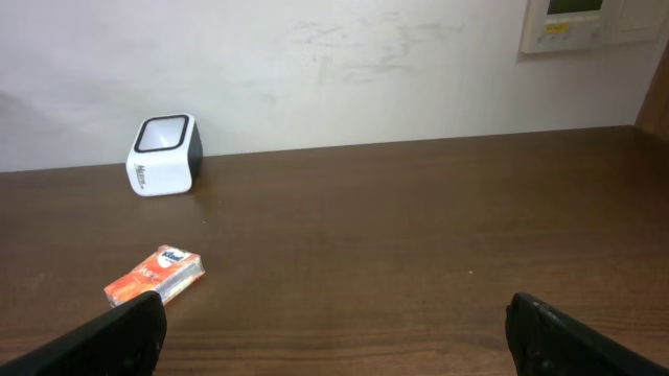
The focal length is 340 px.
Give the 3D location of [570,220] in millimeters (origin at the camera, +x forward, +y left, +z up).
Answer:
(393, -279, -40)

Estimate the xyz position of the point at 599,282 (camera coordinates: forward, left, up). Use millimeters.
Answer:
(311, -248, -89)

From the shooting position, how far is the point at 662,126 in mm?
583

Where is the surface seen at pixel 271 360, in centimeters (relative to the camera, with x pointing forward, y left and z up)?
(26.6, 4.7, -13.7)

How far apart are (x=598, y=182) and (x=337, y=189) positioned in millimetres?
361

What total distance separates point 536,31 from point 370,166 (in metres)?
0.34

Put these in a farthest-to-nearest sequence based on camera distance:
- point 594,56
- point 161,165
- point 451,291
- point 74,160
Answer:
1. point 74,160
2. point 594,56
3. point 161,165
4. point 451,291

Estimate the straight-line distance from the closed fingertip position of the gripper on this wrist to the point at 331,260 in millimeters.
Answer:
272

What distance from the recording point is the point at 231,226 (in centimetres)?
43.2

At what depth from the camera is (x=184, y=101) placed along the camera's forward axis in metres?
0.59

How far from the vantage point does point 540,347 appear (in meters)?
0.08

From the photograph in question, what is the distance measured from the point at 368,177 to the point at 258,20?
298 millimetres

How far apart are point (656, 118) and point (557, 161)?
241mm

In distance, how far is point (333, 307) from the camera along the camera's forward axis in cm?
30.8

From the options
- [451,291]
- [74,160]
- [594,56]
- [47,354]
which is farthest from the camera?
[74,160]

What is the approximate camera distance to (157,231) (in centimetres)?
43.4

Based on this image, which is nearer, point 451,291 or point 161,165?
point 451,291

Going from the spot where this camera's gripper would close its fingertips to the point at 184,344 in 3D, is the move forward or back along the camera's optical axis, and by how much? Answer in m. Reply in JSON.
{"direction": "forward", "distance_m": 0.190}

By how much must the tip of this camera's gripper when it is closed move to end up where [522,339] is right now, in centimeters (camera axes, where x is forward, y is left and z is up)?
(-0.8, -4.9, -0.5)

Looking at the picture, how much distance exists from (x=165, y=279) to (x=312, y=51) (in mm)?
406

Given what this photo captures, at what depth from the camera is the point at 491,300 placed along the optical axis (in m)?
0.30

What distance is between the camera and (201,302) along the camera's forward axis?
1.065 feet

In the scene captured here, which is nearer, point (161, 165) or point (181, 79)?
point (161, 165)

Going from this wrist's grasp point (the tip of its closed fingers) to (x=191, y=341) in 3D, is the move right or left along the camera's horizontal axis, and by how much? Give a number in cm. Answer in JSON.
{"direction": "left", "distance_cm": 11.9}

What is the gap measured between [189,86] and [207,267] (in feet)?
1.15

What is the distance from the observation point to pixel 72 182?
1.896ft
